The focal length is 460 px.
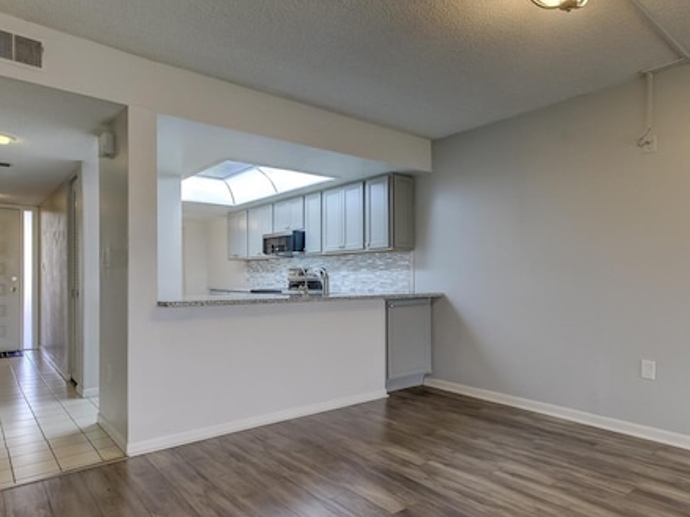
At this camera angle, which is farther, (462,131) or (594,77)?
(462,131)

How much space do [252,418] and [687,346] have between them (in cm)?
296

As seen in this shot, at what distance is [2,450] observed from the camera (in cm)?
292

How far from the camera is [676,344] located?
9.62ft

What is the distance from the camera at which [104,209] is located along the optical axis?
11.1 ft

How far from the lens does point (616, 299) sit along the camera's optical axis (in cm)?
323

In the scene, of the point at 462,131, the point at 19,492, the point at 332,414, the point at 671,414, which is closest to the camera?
the point at 19,492

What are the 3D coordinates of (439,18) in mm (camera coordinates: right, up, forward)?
(494, 1248, 2418)

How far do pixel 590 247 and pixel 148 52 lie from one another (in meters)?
3.25

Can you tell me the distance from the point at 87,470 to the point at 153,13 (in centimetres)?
247

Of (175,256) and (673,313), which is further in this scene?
(175,256)

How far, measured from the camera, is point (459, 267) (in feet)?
14.2

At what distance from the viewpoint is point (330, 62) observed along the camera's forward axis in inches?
115

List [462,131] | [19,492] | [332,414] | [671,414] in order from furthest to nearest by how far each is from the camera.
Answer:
[462,131]
[332,414]
[671,414]
[19,492]

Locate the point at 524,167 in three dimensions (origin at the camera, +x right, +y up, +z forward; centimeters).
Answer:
(150, 76, 382)

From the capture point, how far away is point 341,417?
3.56 m

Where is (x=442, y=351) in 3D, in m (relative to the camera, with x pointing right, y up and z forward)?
(0.96, -0.91, 4.47)

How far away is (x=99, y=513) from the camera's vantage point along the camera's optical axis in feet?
7.01

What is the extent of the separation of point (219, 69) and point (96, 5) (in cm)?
81

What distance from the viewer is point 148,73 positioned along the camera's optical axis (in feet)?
9.63

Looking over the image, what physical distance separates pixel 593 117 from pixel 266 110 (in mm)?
2412

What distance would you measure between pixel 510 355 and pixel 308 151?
240cm
